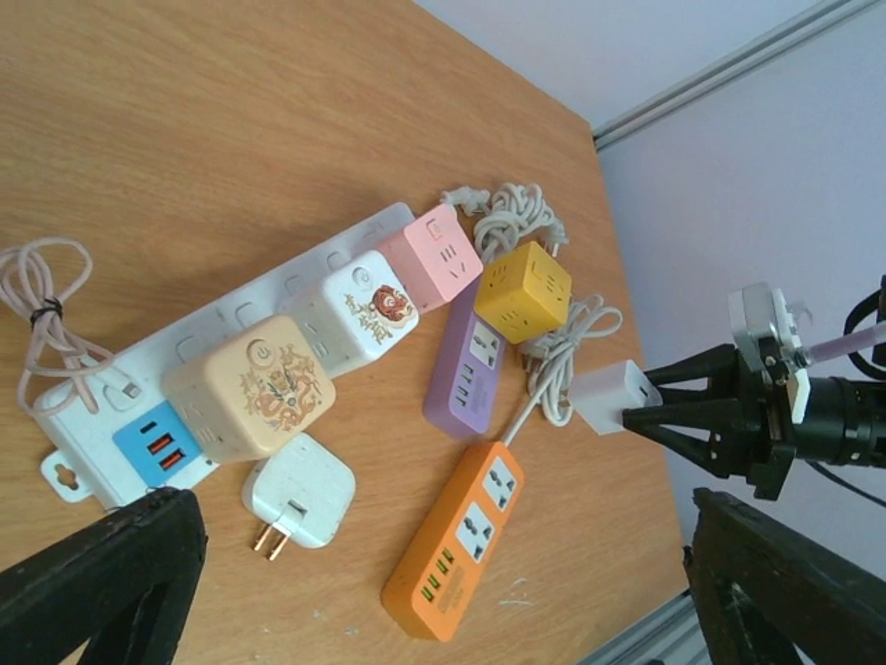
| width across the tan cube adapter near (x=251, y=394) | 7 centimeters |
